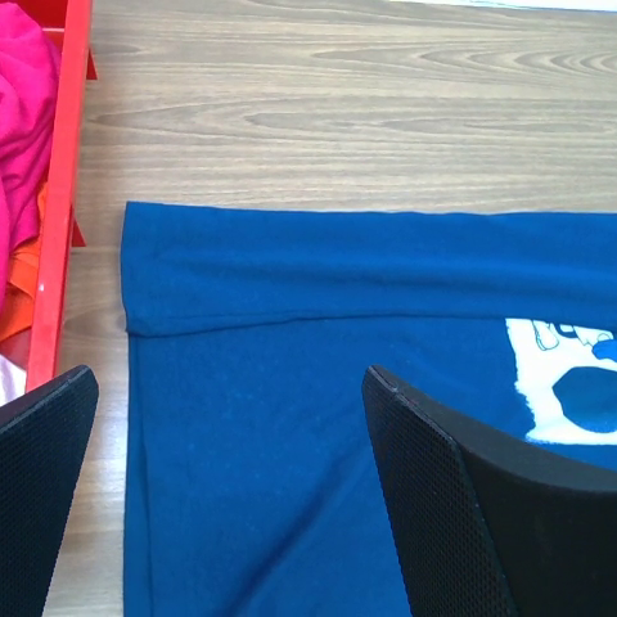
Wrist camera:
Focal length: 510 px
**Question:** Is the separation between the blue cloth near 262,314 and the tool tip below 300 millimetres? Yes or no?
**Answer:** yes

